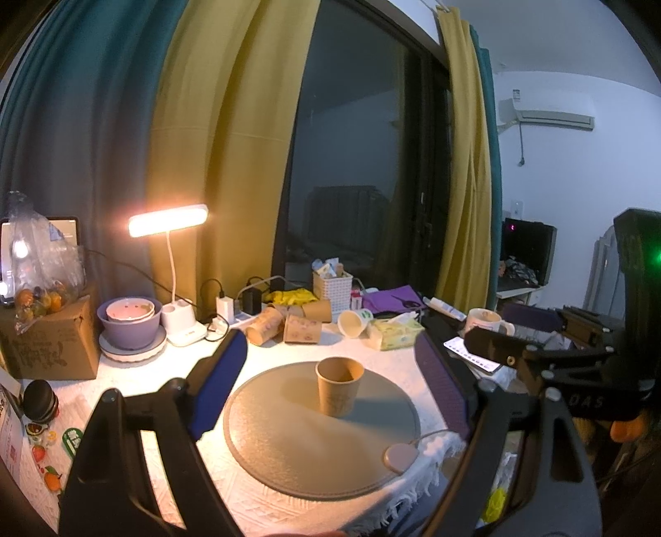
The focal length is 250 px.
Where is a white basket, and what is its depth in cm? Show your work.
Location: (336, 289)
Endpoints: (313, 292), (350, 292)
Span in pixels = 350 − 313 = 37 px
Real span ≈ 11.5 cm
Depth = focal length × real span ÷ span in pixels = 250 × 11.5 ÷ 37 = 77.7 cm
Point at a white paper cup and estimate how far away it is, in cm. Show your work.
Location: (352, 321)
Endpoints: (342, 334), (362, 309)
Span in pixels = √((362 − 342)² + (334 − 309)²) = 32 px
Real span ≈ 8.4 cm
Depth = focal length × real span ÷ span in pixels = 250 × 8.4 ÷ 32 = 65.6 cm
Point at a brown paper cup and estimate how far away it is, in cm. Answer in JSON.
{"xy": [338, 374], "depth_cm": 38.8}
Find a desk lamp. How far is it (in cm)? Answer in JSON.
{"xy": [184, 331], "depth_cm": 52.9}
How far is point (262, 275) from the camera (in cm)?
70.1
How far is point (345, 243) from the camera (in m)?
1.098
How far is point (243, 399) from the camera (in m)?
0.367
